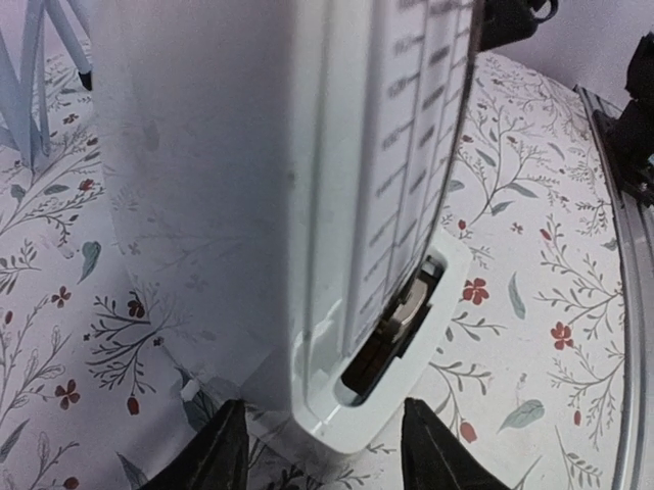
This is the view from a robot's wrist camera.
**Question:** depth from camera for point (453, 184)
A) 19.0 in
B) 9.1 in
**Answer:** B)

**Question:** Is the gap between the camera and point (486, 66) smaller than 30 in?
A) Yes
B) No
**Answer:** A)

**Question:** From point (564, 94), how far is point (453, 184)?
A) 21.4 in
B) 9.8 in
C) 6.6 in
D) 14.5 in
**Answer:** D)

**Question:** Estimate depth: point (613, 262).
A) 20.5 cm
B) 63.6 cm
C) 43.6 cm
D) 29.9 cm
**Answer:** A)

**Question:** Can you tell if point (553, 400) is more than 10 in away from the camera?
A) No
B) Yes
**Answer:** A)

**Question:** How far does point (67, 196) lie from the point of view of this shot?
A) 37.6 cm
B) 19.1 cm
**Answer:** B)

